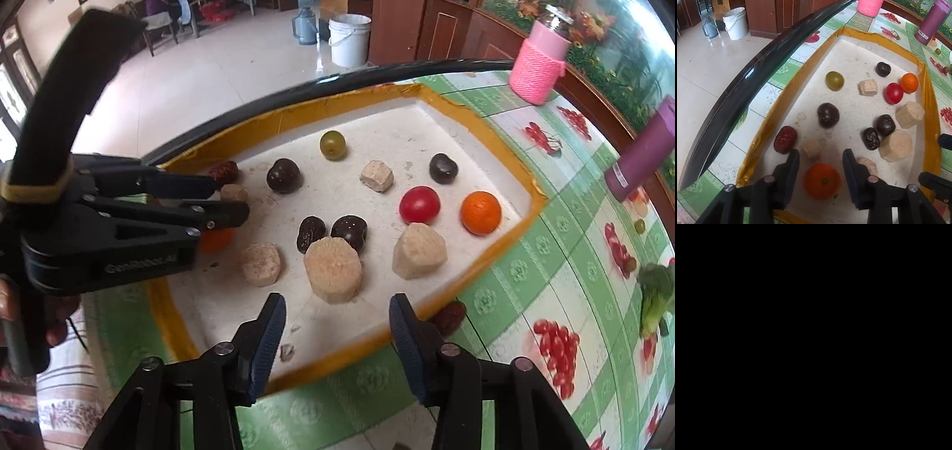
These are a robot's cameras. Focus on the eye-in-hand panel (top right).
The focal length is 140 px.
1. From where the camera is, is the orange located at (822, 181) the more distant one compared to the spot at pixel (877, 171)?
No
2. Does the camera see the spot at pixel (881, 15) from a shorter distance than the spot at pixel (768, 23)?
Yes
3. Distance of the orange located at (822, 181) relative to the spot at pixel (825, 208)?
About 4.1 cm
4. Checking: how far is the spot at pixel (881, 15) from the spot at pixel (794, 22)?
About 115.5 cm
